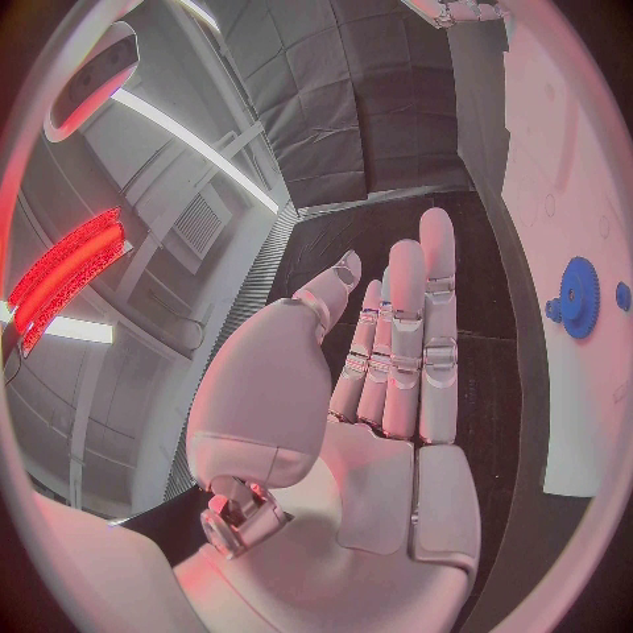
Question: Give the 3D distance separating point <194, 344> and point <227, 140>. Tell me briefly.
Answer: It comes to 7.2 ft.

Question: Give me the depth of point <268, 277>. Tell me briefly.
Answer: 4.1 ft, roughly.

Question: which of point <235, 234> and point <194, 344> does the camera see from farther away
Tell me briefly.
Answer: Looks like point <235, 234>.

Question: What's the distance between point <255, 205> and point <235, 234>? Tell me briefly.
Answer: Roughly 1.3 ft.

